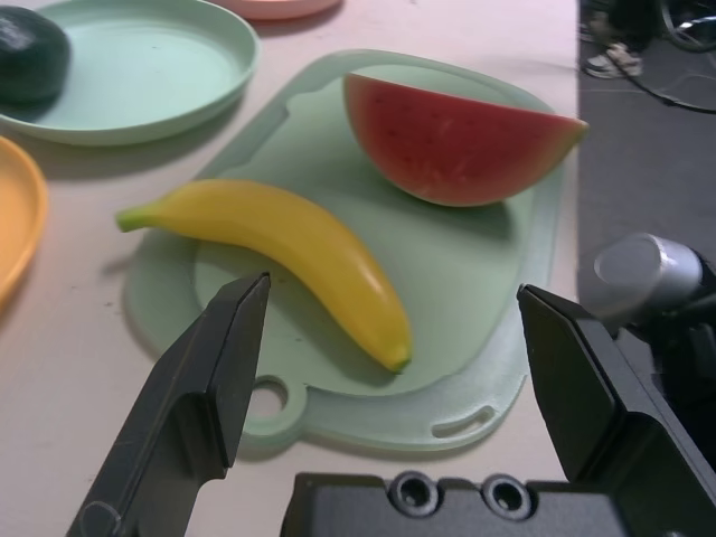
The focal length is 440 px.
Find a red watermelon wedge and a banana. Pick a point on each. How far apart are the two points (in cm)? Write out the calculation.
Red watermelon wedge: at (459, 151), depth ≈ 23.7 cm
Banana: at (264, 218), depth ≈ 21.6 cm
Difference in the image plane ≈ 10.7 cm
Depth difference = 23.7 - 21.6 = 2.1 cm
Straight-line distance = √(difference in the image plane² + depth difference²) = √(10.7² + 2.1²) = 10.9 cm
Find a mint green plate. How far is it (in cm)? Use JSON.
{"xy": [158, 66], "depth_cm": 34.9}
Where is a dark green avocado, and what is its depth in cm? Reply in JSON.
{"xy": [34, 44], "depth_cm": 28.6}
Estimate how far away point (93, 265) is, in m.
0.228
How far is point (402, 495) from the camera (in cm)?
6.0
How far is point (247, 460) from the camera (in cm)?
17.6
